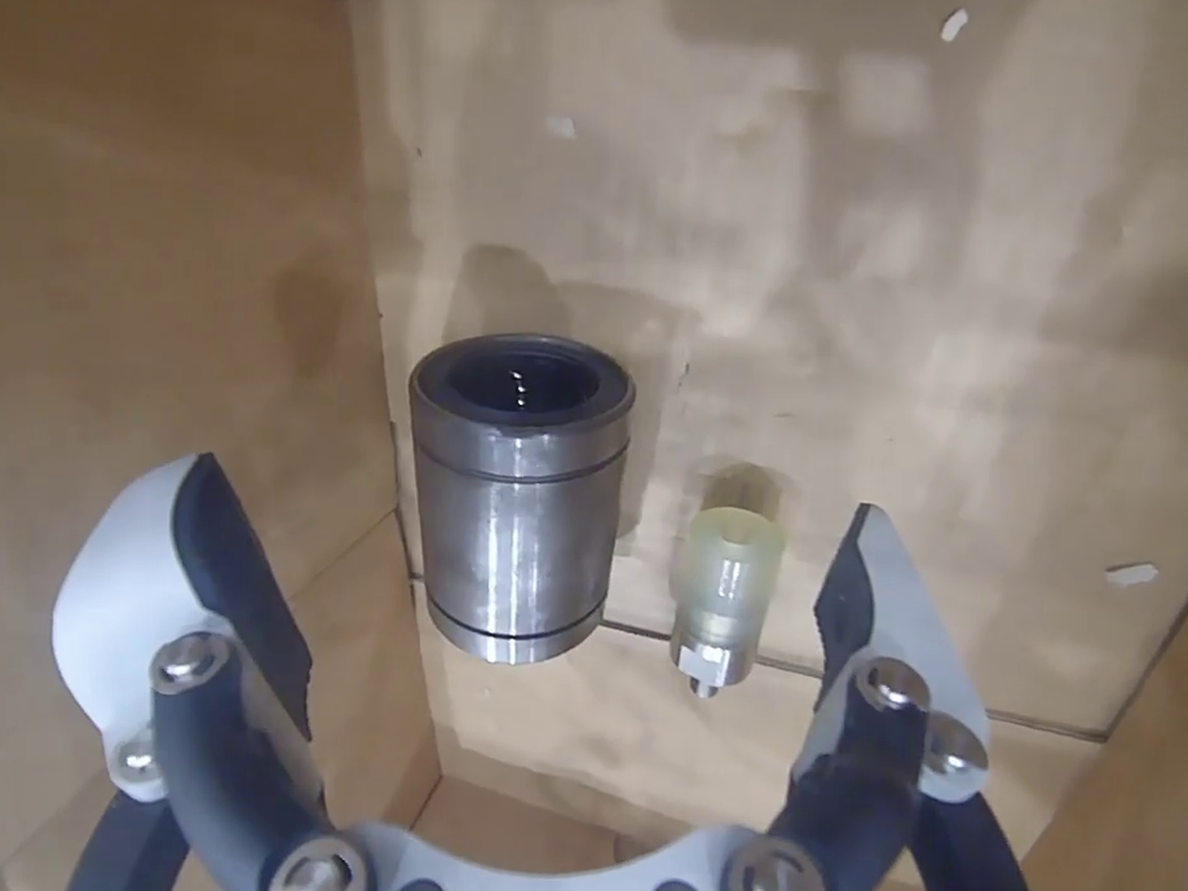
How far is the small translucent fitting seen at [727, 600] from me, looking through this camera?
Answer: 16.5 centimeters.
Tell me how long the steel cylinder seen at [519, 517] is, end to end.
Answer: 7.8 centimeters.
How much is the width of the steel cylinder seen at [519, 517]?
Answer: 4.5 centimeters.
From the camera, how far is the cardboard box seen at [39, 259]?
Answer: 9.7 centimeters.
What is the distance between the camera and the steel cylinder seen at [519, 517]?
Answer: 12.9 centimeters.
